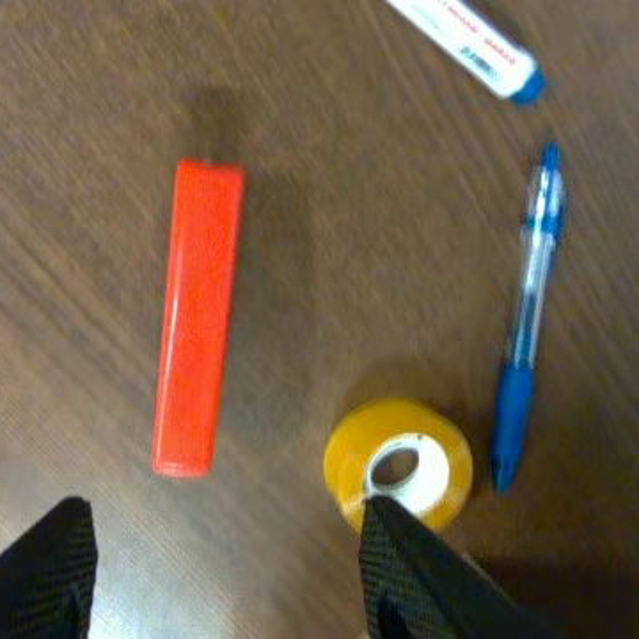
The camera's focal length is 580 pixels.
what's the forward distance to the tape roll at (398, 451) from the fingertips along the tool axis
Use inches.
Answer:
4.9in
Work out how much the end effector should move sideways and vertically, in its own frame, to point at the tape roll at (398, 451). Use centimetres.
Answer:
right: 7.0cm / down: 8.5cm
